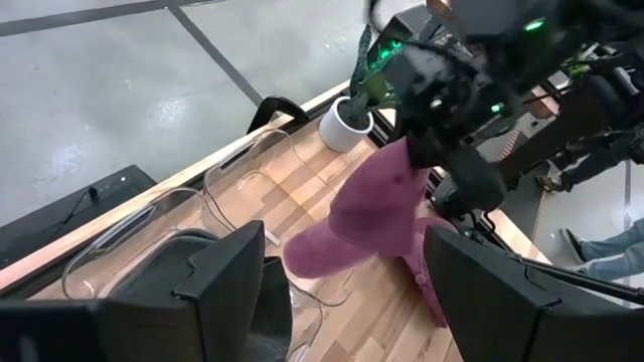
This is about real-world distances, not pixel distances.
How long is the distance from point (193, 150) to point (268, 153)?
1.016 meters

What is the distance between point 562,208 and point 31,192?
3.495 m

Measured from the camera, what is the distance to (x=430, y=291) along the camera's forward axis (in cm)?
54.4

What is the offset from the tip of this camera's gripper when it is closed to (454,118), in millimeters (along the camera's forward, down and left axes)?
(177, -77, -104)

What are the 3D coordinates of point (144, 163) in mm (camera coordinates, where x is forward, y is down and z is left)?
(1370, -86, 762)

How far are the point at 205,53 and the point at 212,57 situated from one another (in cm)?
4.2

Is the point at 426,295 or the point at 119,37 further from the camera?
the point at 119,37

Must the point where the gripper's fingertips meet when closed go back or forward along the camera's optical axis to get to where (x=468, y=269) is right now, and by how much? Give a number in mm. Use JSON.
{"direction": "back", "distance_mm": 28}

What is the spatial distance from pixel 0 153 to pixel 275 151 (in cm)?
117.6

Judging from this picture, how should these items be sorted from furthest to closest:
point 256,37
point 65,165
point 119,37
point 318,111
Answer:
point 256,37 > point 119,37 > point 65,165 > point 318,111

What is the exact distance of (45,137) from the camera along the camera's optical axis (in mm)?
1238

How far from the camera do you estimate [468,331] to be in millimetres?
82

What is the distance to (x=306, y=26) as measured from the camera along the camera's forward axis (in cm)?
242.5

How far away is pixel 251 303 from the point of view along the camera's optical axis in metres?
0.091

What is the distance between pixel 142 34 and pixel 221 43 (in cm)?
42.2

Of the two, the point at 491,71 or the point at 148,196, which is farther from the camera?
the point at 148,196

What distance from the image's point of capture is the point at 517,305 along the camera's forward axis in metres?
0.064

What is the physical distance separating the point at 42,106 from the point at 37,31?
0.410 meters

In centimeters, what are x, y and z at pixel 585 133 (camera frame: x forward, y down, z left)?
(47.5, -7.4, -38.5)

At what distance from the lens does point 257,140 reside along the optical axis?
60.7 centimetres

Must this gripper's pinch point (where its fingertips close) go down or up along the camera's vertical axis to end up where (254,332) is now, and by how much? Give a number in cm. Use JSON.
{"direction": "down", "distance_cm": 16.2}

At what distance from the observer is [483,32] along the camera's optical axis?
0.738ft

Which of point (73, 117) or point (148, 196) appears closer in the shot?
point (148, 196)

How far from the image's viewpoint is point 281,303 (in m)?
0.420

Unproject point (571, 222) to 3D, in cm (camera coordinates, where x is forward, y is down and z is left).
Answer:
(271.7, 33.0, -207.9)

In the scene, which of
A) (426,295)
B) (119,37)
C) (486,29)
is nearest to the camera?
(486,29)

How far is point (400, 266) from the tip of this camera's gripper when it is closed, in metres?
0.566
